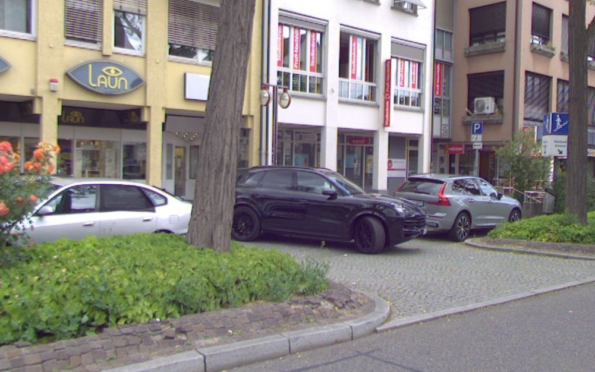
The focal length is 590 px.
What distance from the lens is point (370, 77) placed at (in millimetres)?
26024

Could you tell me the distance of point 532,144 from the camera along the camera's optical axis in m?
24.6

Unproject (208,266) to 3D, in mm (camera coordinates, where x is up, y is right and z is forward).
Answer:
(-793, -914, 6084)

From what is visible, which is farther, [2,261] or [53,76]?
[53,76]

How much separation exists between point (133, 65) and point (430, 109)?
14.6 m

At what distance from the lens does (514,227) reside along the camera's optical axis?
13977 millimetres

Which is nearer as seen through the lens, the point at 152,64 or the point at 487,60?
the point at 152,64

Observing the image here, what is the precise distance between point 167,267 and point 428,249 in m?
7.96

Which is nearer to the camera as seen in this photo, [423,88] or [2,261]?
[2,261]

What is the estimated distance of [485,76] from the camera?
1272 inches

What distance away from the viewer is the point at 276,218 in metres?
13.0

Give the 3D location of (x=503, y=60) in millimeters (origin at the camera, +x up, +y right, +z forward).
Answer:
(5912, 10058, 28607)

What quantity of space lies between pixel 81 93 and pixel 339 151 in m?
13.8

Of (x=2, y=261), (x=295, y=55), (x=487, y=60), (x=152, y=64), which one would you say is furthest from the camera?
(x=487, y=60)

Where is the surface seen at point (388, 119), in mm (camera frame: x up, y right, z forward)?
(2725, 3905, 25174)

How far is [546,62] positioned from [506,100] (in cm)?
316

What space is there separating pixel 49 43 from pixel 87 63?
1.08 m

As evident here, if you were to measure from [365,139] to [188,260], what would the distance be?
2092 cm

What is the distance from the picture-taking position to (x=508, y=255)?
11.6 m

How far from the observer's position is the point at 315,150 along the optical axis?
87.0 ft

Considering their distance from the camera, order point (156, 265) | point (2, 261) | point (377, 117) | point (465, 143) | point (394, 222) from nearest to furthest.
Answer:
point (2, 261), point (156, 265), point (394, 222), point (377, 117), point (465, 143)

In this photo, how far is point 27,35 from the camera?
53.0 ft

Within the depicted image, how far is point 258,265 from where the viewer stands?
666 centimetres
